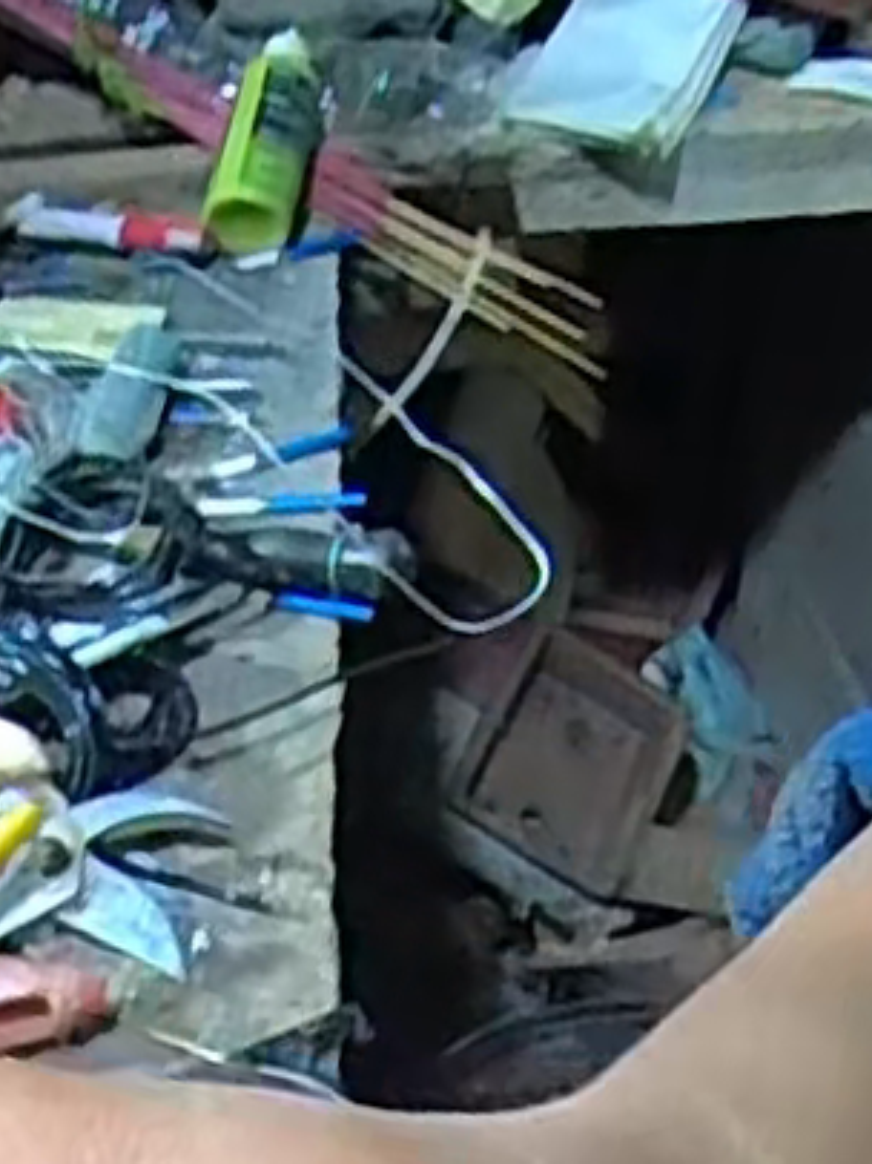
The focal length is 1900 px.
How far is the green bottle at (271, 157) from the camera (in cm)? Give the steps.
Opposite edges: (299, 32), (235, 257)
Physical size: about 10.6 cm
Apparent size = sqrt((299 - 235)^2 + (257 - 32)^2) = 234 px
Distance = focal length * physical size / apparent size = 1900 * 10.6 / 234 = 86.1 cm
